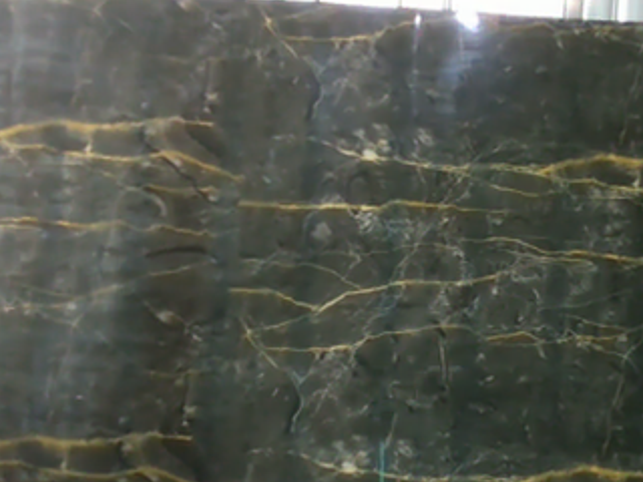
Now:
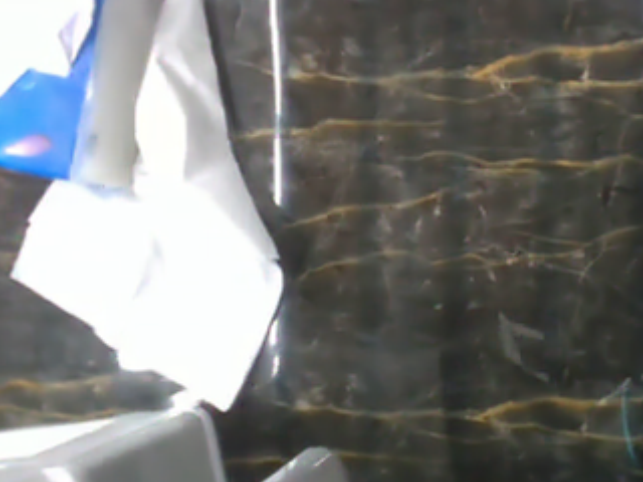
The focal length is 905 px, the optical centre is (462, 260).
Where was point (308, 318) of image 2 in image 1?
out of view
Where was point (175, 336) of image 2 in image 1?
out of view
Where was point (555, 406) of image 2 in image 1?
[39, 444]
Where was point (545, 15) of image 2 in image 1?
[55, 92]
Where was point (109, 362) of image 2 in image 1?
out of view
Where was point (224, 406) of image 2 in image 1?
out of view
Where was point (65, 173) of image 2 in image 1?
out of view
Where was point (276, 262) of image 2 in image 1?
out of view
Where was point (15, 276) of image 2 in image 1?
out of view
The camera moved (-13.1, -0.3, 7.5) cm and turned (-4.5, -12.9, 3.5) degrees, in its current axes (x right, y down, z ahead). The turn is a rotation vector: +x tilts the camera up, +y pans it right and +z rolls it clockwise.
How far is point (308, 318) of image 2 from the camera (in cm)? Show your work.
Same point in image 1: out of view, so can't triangulate
Estimated depth ≈ 40.5 cm
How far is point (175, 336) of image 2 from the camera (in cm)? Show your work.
Same point in image 1: out of view, so can't triangulate
Estimated depth ≈ 41.4 cm
